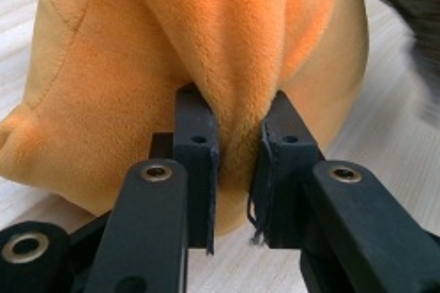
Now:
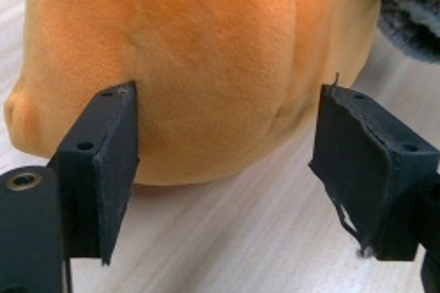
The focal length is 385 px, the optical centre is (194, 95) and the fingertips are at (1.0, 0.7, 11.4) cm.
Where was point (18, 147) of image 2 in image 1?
[0, 172]
